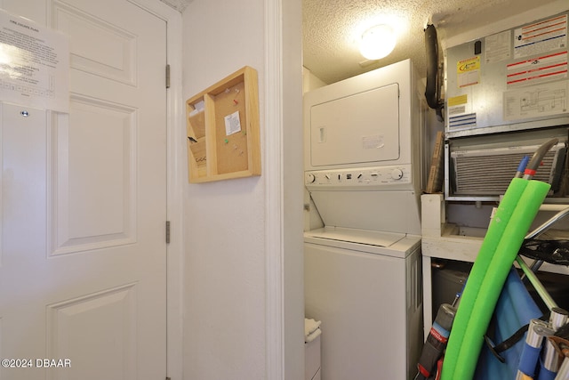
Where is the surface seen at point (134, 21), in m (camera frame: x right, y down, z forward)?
(-0.73, -0.81, 1.08)

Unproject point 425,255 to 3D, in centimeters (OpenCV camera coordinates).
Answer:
(93, 44, 148)

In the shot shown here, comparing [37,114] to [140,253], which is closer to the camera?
[37,114]

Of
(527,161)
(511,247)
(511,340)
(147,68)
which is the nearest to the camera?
(511,340)

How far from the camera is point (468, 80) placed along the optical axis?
1.52 m

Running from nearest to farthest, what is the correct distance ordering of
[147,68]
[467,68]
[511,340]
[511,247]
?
1. [511,340]
2. [511,247]
3. [147,68]
4. [467,68]

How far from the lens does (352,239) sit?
64.3 inches

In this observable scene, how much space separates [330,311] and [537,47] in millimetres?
2077

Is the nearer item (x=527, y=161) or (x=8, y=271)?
(x=8, y=271)

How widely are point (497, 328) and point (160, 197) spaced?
60.5 inches

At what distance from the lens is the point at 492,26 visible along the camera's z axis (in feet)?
4.83

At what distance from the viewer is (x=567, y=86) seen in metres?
1.23

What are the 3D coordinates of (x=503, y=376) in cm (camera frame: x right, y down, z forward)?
(68, 58, 70)

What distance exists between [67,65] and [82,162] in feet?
1.26

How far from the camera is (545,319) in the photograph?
0.57 meters

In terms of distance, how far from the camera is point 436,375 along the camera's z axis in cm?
97

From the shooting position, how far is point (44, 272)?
0.84 meters

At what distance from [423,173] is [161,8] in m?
2.03

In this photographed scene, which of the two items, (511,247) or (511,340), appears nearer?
(511,340)

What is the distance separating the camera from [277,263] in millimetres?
805

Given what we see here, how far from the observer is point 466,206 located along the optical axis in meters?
2.03

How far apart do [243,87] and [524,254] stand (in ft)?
3.89

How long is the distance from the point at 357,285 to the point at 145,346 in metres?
1.24
